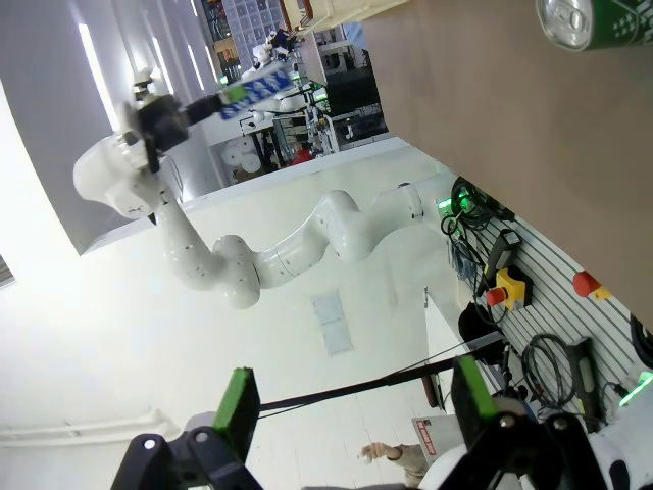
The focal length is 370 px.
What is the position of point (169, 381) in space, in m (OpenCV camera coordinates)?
(-1.172, 0.914, 2.398)

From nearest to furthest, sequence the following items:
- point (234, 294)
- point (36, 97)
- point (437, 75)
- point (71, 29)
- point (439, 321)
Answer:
point (437, 75) < point (234, 294) < point (439, 321) < point (36, 97) < point (71, 29)

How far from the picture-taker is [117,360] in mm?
2240

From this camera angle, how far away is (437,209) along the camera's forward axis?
0.931m

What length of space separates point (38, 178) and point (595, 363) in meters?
2.456

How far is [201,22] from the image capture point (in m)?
5.935

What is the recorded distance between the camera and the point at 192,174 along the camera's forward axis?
13.705ft

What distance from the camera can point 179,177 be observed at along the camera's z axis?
12.285 feet

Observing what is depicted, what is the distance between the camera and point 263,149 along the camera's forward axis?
5.247m

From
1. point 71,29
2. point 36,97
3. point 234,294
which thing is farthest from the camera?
point 71,29

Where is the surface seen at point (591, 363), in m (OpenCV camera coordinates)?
(0.477, 0.200, 0.542)

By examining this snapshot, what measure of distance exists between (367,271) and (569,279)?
168.4 cm

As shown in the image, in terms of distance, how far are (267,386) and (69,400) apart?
1.736 metres

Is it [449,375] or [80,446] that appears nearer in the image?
[449,375]

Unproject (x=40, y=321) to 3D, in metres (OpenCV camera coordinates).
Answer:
(-2.032, 0.460, 1.982)

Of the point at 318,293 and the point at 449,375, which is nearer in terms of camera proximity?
the point at 449,375

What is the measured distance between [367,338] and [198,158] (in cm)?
339.0

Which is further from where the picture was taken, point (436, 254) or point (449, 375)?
point (436, 254)

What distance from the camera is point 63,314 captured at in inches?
78.71

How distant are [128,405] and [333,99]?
2949 millimetres

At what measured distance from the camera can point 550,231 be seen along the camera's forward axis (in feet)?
1.434

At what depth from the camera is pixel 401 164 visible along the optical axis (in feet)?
6.267

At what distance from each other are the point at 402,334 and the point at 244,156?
12.506 feet
